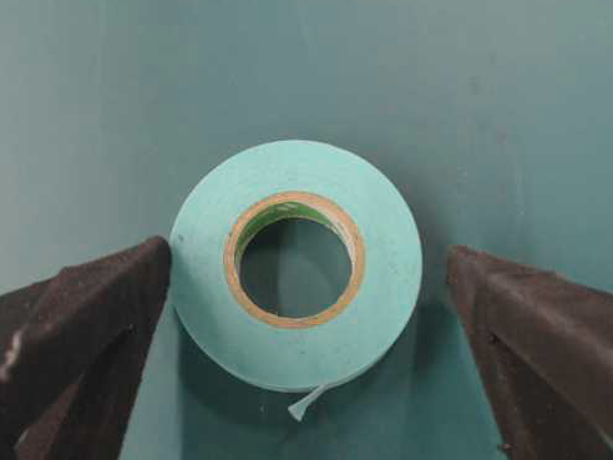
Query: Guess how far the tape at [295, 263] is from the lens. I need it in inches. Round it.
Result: Roughly 7 in.
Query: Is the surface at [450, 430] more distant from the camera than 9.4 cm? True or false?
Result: True.
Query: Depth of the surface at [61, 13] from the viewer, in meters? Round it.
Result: Roughly 0.20 m.
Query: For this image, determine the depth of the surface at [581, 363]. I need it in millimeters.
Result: Roughly 106 mm.
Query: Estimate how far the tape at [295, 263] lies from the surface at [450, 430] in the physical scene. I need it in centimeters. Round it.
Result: Roughly 5 cm.
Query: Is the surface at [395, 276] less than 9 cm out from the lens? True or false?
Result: False.
